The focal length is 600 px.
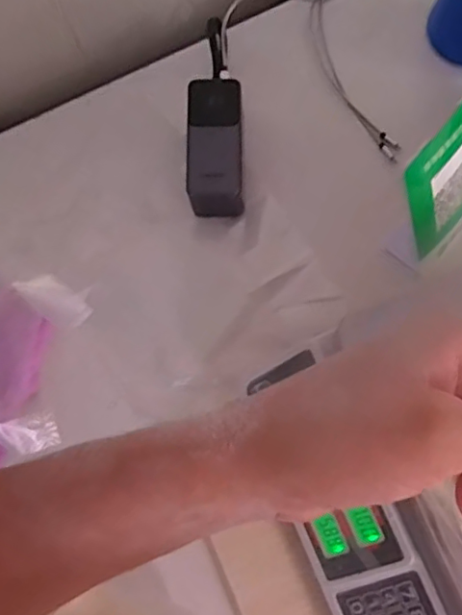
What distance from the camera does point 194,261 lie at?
2.026 ft

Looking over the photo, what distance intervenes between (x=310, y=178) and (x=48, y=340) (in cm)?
31.2

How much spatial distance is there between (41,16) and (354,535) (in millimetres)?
612

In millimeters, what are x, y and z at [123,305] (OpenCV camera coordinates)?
(-106, -1, 613)

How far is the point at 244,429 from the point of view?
0.22 meters

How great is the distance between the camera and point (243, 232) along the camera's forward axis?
2.041 feet

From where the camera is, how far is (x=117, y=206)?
64.6 centimetres

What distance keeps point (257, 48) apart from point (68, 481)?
1.918 ft

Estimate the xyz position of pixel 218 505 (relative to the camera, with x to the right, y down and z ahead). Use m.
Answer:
(-0.004, 0.076, 0.226)

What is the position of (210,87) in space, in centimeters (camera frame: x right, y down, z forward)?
(-1.9, -22.3, 62.8)

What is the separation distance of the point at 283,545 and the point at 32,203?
0.43m

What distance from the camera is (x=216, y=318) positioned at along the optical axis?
23.57 inches

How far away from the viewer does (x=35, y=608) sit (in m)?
0.28

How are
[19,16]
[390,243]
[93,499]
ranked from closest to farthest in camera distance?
[93,499], [390,243], [19,16]

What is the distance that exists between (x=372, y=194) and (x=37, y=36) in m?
0.40

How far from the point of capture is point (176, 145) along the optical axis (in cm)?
65.6

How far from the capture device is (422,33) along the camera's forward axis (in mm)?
681

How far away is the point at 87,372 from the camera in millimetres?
593

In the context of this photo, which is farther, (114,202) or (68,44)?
(68,44)

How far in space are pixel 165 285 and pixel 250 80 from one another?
0.839 feet

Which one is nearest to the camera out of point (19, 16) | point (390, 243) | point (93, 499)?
point (93, 499)

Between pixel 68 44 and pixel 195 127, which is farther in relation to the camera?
pixel 68 44

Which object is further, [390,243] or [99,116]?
[99,116]
